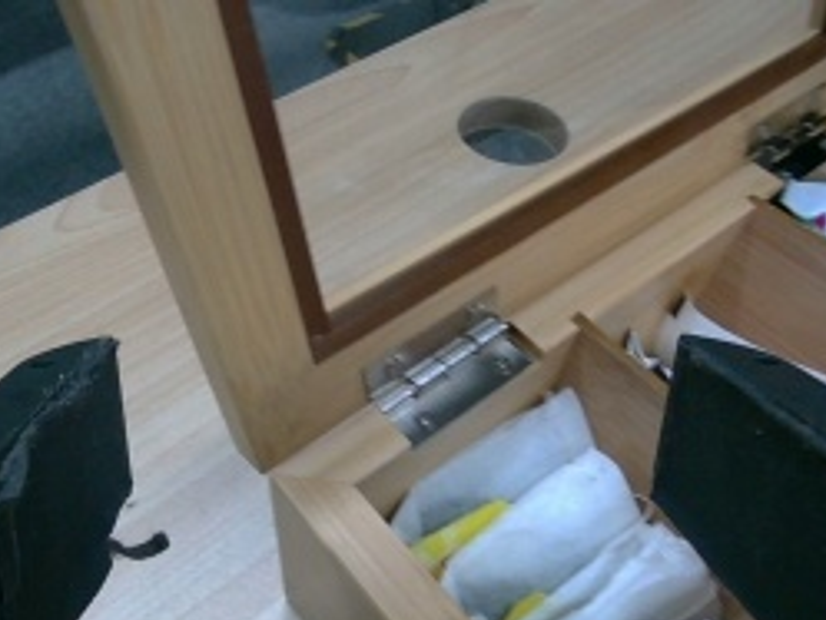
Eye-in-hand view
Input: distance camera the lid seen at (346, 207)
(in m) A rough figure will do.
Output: 0.29
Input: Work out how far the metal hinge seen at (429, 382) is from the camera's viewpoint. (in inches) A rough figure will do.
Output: 6
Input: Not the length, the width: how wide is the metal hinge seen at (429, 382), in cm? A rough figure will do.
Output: 2
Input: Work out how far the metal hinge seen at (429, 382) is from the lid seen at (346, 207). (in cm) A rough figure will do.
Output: 16
